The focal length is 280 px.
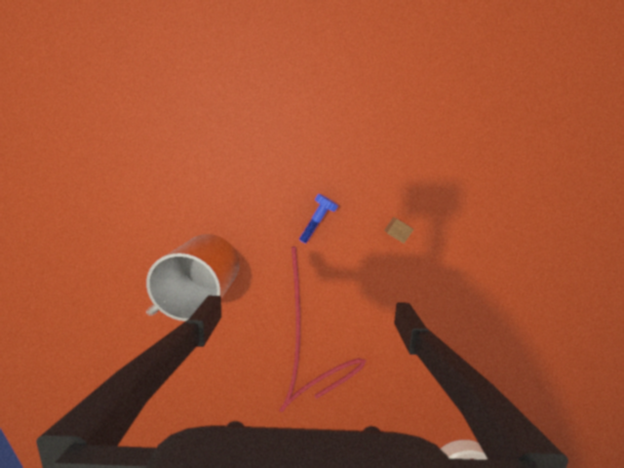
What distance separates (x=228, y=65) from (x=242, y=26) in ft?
0.14

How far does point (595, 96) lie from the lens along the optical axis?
0.32m

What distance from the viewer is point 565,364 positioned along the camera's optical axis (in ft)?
1.36

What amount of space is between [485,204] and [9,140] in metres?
0.59

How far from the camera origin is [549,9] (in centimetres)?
30.1

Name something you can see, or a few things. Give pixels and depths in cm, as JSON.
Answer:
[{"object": "mug", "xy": [189, 277], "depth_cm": 38.3}, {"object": "block", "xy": [398, 230], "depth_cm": 35.0}, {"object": "bolt", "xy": [318, 216], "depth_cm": 34.3}]

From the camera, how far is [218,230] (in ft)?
1.21

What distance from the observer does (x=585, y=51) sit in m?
0.31

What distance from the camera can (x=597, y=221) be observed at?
359 millimetres

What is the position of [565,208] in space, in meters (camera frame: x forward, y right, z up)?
(0.356, 0.319, 0.033)

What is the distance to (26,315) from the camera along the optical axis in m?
0.41

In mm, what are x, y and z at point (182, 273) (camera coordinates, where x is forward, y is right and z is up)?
(376, -173, -53)

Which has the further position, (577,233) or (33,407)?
(33,407)

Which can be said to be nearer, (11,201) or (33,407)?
(11,201)

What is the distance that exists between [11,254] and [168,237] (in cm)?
22.0

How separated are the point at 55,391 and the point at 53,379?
2.2 centimetres

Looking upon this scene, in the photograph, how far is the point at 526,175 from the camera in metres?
0.35

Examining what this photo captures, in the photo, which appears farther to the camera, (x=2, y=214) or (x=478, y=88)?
(x=2, y=214)
